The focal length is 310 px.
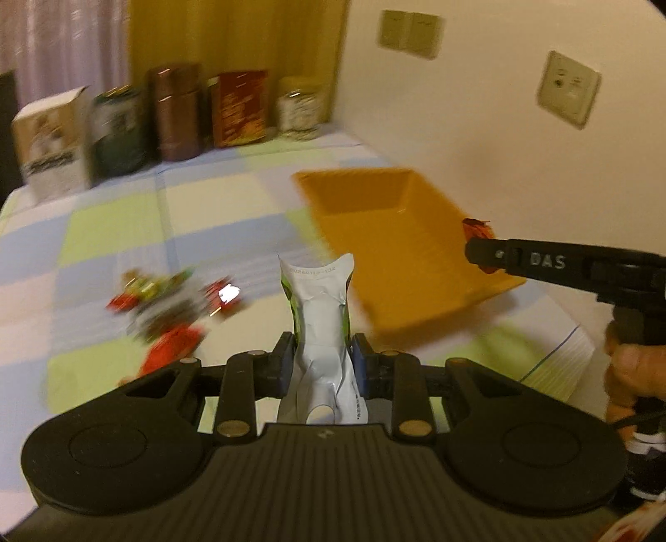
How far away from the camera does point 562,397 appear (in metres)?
0.26

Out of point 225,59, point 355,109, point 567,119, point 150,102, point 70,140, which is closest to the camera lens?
point 567,119

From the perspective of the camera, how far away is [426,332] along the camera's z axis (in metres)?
0.32

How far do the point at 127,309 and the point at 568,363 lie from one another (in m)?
0.54

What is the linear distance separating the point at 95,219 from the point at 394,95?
1.978 ft

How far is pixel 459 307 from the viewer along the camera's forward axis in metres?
0.27

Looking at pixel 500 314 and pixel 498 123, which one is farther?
pixel 498 123

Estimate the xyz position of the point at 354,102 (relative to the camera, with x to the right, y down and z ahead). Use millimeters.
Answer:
(73, -389, 680)

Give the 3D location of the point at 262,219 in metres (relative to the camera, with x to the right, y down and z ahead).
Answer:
(-0.089, -0.065, 0.439)

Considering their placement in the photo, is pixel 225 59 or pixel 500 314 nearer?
pixel 500 314

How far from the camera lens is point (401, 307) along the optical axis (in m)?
0.34

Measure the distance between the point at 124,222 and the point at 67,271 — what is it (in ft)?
0.40

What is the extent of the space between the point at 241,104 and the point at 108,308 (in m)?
0.46

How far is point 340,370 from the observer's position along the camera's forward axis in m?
0.14

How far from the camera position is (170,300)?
0.29 metres

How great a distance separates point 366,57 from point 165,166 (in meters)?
0.49

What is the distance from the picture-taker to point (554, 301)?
384 millimetres

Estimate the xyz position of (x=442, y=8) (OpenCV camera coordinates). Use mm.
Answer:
(209, -451, 382)

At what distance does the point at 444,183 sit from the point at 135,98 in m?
0.59

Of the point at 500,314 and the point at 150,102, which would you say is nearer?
the point at 500,314

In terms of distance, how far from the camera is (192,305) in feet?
0.97

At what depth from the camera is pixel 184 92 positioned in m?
0.47

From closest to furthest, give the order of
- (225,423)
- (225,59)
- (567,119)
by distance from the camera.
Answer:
1. (225,423)
2. (567,119)
3. (225,59)
